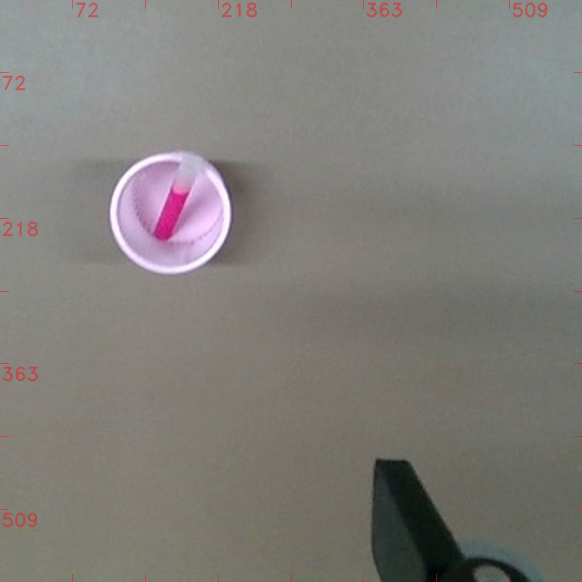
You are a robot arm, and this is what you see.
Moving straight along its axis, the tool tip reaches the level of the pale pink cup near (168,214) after 41.3 cm.
